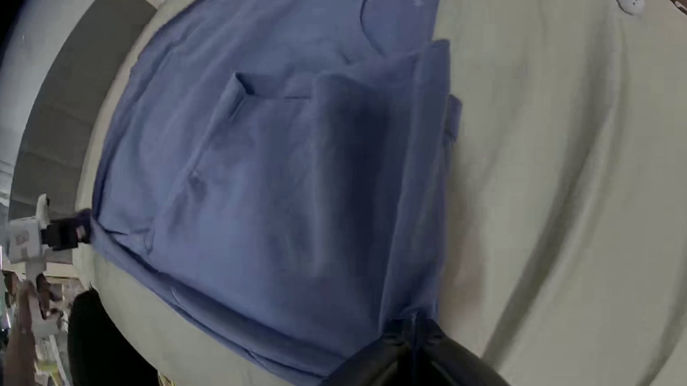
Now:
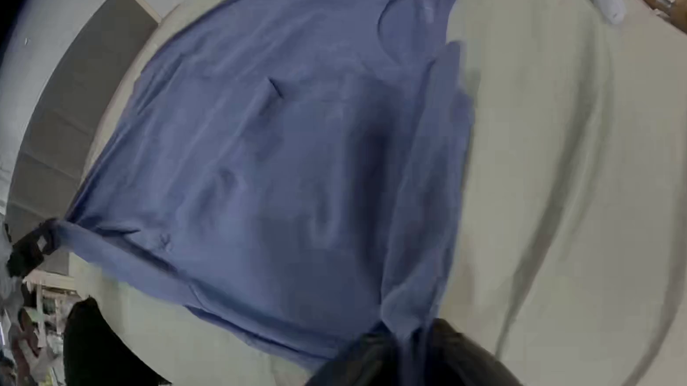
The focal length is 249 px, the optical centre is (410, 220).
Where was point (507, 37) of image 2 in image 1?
[510, 19]
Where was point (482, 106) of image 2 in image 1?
[477, 100]
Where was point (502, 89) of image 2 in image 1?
[502, 80]
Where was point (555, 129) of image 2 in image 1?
[562, 130]
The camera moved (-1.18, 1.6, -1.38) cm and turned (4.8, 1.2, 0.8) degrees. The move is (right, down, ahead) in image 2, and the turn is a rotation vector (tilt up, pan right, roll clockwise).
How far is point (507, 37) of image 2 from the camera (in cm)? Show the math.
Match in image 1: (510, 19)
Lens distortion: too large to triangulate
Depth by eye ≈ 14.8 cm
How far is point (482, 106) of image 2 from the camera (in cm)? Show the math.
Match in image 1: (477, 100)
Lens distortion: too large to triangulate
Depth by eye ≈ 13.8 cm
